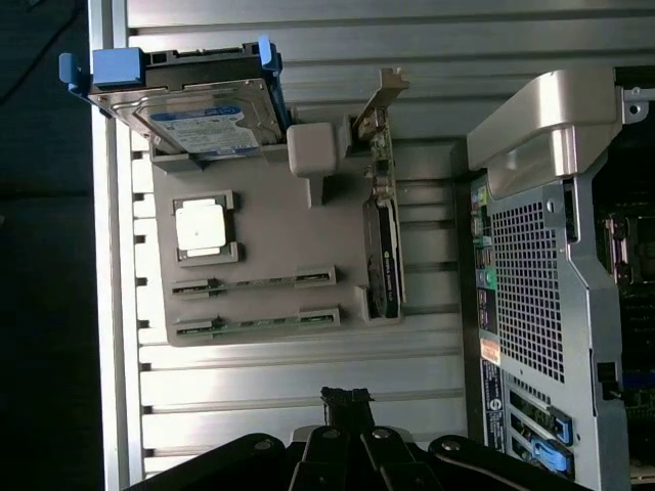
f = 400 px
What's the distance from my viewpoint to the point at 89,352? Tell me briefly. Seen from the camera, the point at 89,352 lies at a depth of 1200 millimetres.
What's the distance from my viewpoint to the point at 102,123? Tell me briefly. Seen from the camera, the point at 102,123 lies at a depth of 379 millimetres.
What's the distance from my viewpoint to the point at 540,206? Tell me briefly. Seen from the camera, the point at 540,206 lies at a depth of 254 millimetres.
What's the distance from my viewpoint to the point at 163,231? Tell me briefly. Seen from the camera, the point at 163,231 lies at a depth of 371 millimetres.
What's the distance from my viewpoint to the point at 114,40? Tell me briefly. Seen from the camera, the point at 114,40 lies at a depth of 383 millimetres.
